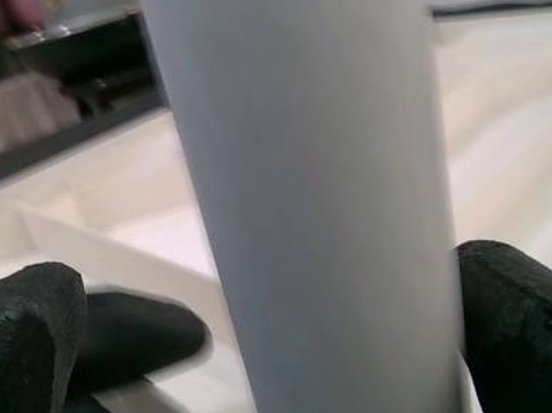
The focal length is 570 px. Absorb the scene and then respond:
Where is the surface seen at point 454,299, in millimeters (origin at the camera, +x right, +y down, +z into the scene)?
(25, 13, 82)

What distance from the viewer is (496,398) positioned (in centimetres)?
8.1

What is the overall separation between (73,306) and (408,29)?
0.065 m

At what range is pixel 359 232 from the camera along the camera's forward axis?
2.67 inches

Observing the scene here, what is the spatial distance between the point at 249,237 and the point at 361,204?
14 mm

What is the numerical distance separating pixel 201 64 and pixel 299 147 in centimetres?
1.5

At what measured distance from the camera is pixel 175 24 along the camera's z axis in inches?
2.51

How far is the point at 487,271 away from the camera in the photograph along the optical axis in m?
0.084

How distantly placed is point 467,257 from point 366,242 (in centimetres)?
2.7

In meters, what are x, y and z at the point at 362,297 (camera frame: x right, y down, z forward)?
(0.011, 0.011, 0.071)

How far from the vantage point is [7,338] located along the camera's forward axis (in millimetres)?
67

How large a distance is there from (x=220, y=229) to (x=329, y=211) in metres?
0.016

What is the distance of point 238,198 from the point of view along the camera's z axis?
2.70 inches

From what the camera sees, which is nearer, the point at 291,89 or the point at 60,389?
the point at 291,89

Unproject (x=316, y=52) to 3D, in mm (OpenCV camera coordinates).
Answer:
(4, -16, 61)

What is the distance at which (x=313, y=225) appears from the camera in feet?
0.219

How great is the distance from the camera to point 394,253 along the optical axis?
0.071m

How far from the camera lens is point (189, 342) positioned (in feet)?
0.556

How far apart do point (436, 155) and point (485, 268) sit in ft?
0.067
